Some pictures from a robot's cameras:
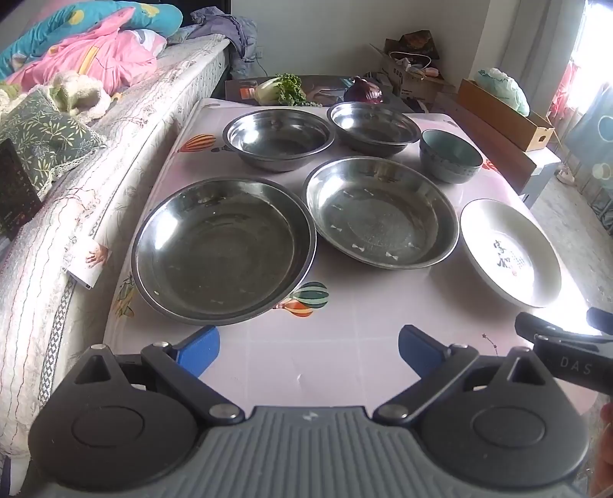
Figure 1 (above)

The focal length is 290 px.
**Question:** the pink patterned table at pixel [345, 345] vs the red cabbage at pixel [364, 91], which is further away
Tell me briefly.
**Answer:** That's the red cabbage.

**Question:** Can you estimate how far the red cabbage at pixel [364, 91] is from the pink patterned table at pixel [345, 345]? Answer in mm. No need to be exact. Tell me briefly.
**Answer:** Roughly 640 mm in a straight line.

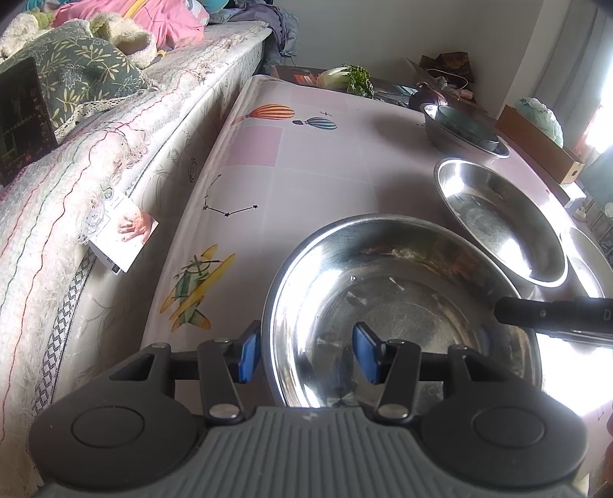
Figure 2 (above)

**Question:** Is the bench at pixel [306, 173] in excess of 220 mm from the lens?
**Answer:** yes

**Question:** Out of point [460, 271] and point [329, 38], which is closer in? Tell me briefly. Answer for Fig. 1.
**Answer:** It's point [460, 271].

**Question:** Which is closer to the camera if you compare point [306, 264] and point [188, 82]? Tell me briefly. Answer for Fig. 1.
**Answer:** That's point [306, 264].

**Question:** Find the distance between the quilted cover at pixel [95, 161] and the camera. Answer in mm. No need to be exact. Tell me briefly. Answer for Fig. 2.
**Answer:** Roughly 159 mm.

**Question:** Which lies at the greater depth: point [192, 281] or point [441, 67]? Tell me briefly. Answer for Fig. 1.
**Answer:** Point [441, 67] lies farther out.

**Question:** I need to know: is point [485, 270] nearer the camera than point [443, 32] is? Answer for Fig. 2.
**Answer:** yes

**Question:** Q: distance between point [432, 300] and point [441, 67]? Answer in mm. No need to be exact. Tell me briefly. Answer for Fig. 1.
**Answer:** Estimated: 1786 mm.

